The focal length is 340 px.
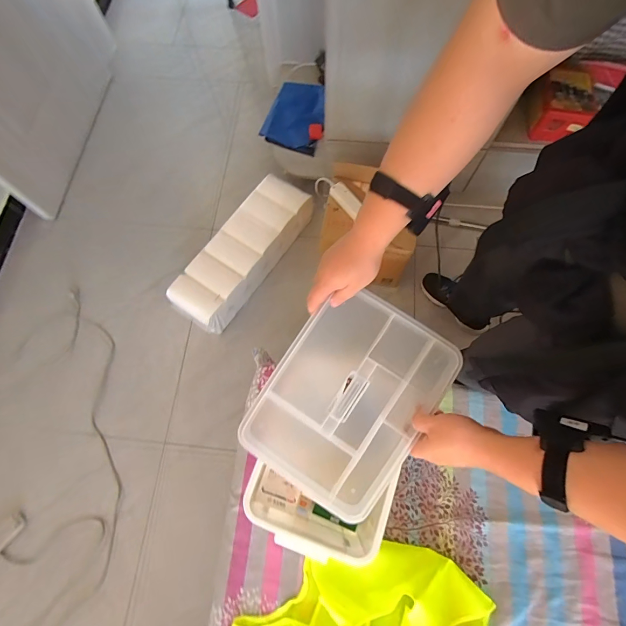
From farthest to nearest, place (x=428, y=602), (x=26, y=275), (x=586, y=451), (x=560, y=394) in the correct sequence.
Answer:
(x=26, y=275), (x=428, y=602), (x=560, y=394), (x=586, y=451)

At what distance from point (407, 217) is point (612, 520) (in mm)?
341

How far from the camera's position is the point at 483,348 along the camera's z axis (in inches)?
26.65

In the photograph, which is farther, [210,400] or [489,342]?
[210,400]

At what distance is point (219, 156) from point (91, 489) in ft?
4.703

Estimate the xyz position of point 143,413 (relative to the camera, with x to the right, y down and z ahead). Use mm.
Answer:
(-562, 333, 1140)

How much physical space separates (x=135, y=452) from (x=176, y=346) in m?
0.355

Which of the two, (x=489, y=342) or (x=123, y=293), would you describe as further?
(x=123, y=293)

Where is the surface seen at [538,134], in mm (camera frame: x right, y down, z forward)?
(680, -539, 1037)

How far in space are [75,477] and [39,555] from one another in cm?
21.7

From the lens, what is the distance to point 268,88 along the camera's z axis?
159.6cm

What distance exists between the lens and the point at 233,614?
63.9 cm

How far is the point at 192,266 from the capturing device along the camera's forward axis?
111.2 cm

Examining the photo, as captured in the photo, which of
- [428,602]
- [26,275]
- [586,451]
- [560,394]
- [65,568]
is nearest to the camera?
[586,451]

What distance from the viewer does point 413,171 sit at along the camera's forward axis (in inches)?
14.92

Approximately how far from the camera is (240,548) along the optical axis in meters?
0.679

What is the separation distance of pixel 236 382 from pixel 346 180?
2.485ft

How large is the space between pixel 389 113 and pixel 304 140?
0.452 m

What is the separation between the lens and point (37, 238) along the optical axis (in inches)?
51.63

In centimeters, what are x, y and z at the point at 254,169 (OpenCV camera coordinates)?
(-24.5, -60.3, 144.3)

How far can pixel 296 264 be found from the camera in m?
1.323

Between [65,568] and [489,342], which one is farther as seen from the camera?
[65,568]

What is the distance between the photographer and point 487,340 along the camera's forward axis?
68.5 centimetres
